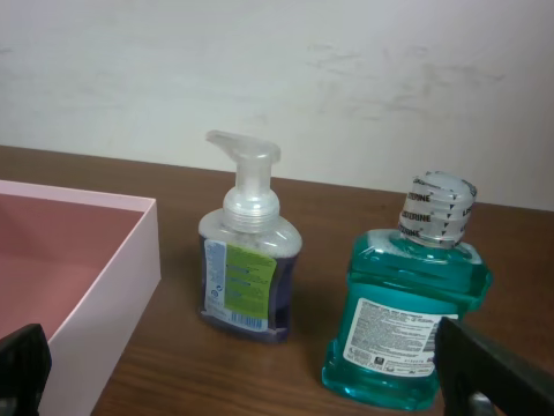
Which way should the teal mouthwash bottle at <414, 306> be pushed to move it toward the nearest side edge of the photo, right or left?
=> right
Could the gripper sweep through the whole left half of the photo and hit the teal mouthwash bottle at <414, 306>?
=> no
